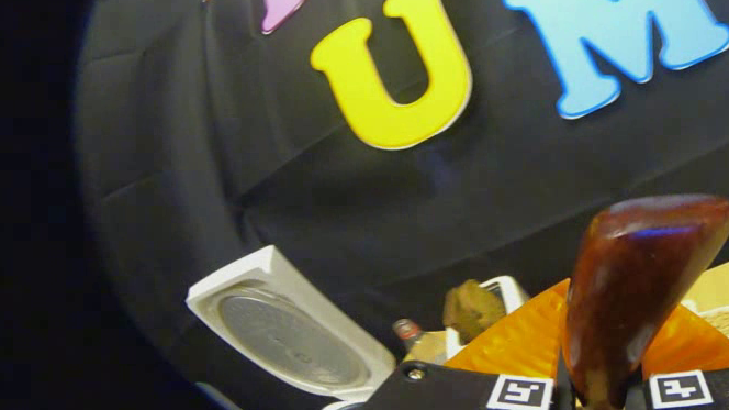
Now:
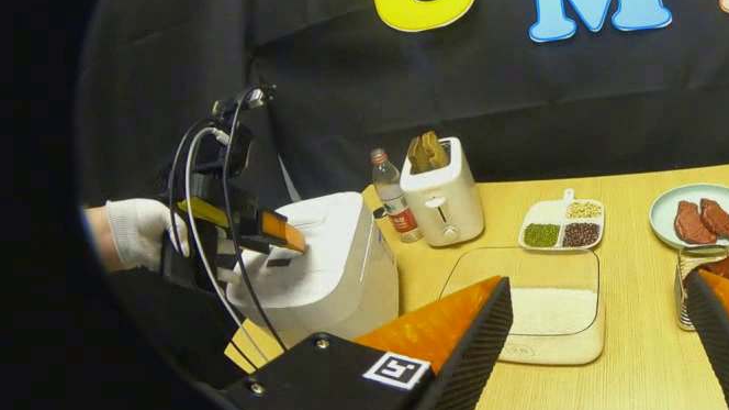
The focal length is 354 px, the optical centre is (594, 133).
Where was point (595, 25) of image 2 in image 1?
[642, 74]
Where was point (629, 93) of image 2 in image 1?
[722, 149]
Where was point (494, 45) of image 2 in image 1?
[517, 138]
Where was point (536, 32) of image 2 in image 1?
[567, 106]
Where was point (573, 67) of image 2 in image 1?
[631, 137]
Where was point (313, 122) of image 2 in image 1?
[332, 273]
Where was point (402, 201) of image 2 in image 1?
hidden
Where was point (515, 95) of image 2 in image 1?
[572, 195]
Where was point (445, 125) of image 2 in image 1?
[490, 258]
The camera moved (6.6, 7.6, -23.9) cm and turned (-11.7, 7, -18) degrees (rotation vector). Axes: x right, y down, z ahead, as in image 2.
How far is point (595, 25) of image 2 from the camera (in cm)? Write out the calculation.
Same point in image 1: (642, 74)
Lens distortion: too large to triangulate
Depth by eye: about 81.2 cm
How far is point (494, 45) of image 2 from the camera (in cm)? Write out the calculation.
Same point in image 1: (517, 138)
Lens distortion: too large to triangulate
Depth by eye: about 80.7 cm
